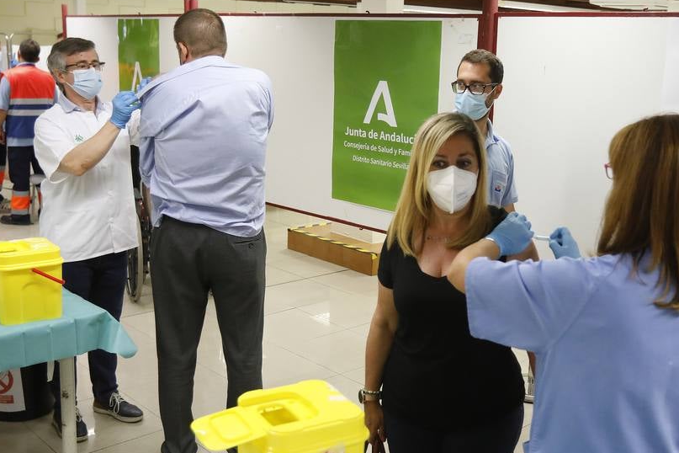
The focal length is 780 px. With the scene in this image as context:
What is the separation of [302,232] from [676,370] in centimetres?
568

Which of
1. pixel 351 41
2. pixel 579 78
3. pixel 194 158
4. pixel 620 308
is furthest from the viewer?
pixel 351 41

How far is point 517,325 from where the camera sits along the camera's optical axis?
1435 mm

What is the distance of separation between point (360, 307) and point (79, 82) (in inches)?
111

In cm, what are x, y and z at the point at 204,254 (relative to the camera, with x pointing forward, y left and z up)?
(298, 51, -11)

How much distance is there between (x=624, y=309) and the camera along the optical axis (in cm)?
134

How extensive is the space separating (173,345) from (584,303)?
2.10 m

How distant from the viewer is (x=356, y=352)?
4678mm

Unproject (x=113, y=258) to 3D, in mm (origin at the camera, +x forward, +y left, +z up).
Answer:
(3502, 1004, -144)

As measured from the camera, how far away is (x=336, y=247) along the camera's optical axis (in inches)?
261

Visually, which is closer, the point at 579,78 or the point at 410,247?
the point at 410,247

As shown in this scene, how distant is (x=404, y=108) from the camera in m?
4.07

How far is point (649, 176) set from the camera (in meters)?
1.36

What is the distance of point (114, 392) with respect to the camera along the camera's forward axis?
3807 mm

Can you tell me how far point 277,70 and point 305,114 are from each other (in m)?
0.37

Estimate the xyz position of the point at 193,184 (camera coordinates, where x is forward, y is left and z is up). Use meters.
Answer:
(2.93, 0.54, 0.15)

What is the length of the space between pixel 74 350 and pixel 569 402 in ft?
6.47

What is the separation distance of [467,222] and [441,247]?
92 mm

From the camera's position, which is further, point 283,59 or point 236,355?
point 283,59

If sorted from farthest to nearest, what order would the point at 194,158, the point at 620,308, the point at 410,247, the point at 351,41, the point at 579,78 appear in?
the point at 351,41 > the point at 579,78 > the point at 194,158 > the point at 410,247 > the point at 620,308

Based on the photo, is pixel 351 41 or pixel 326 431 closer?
pixel 326 431

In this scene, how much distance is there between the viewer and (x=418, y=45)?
397 cm

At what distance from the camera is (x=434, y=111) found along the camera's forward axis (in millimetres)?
3925
